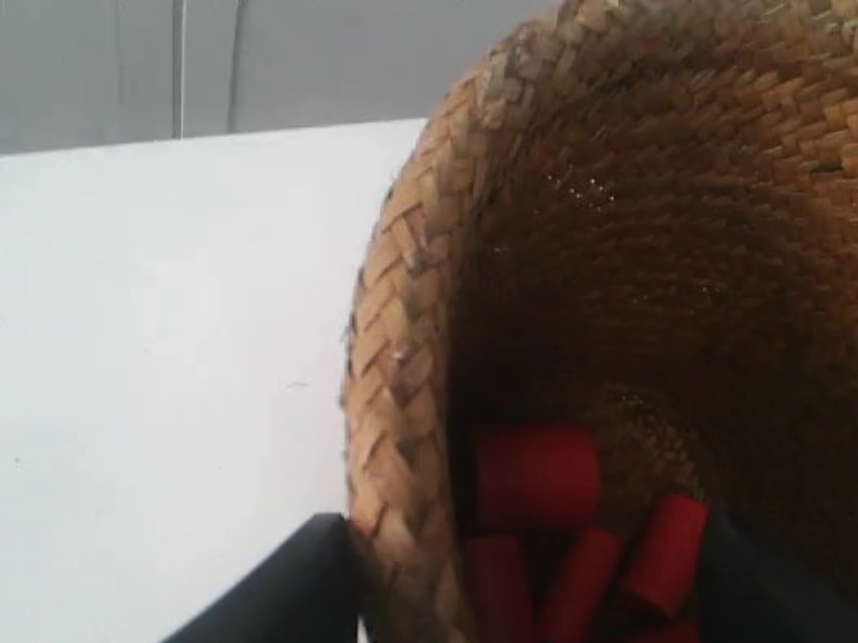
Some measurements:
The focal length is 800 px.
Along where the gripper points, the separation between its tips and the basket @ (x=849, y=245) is 17.7 centimeters.
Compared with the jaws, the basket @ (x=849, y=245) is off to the right.
